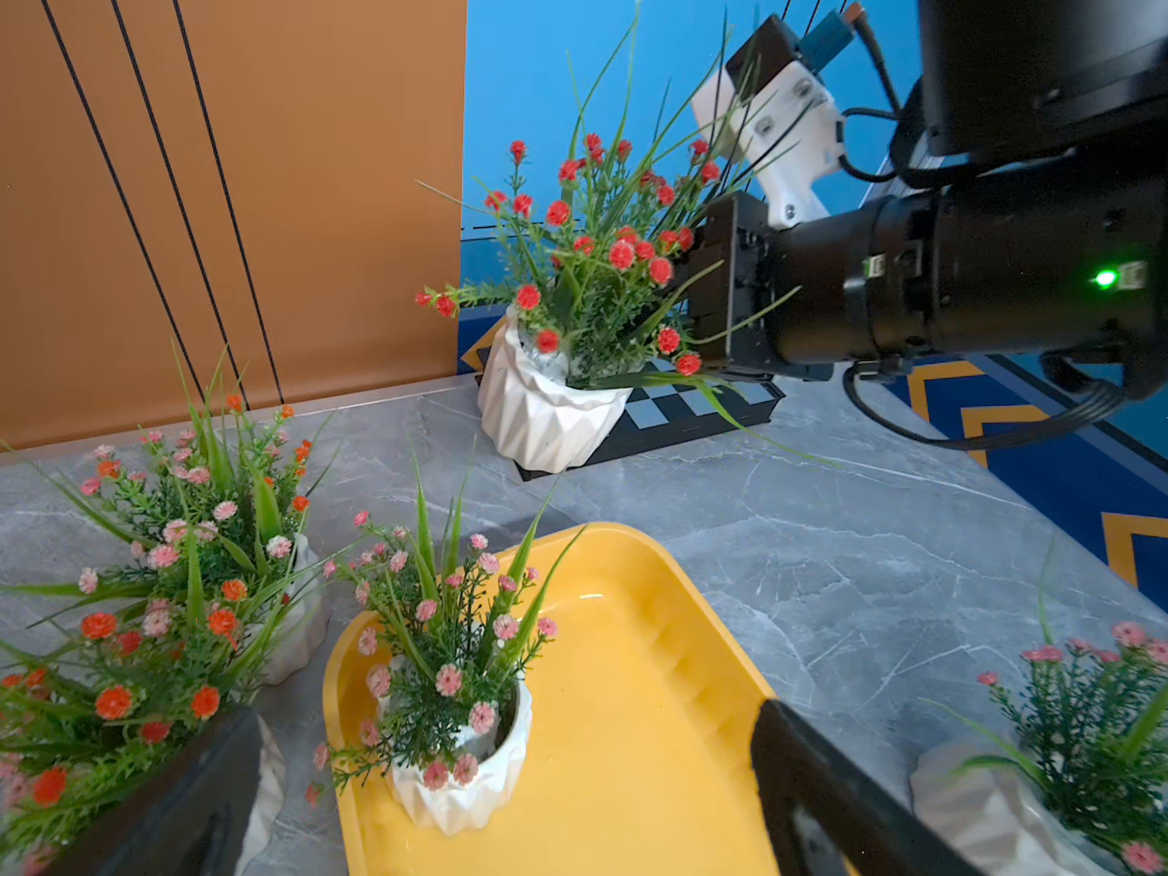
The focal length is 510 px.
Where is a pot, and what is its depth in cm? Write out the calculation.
Pixel: (547, 424)
Endpoints: (485, 368), (599, 444)
Size in pixels = sqrt((599 - 485)**2 + (444 - 368)**2) = 137 px
Real size ~ 8.2 cm
Distance = focal length * real size / size in pixels = 510 * 8.2 / 137 = 30.5 cm
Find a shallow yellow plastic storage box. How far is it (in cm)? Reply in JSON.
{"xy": [632, 813], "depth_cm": 31.9}
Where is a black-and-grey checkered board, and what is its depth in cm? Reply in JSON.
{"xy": [672, 415], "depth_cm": 53.0}
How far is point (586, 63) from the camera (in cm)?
45.0
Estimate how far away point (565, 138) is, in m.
0.487
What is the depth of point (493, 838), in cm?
30.5
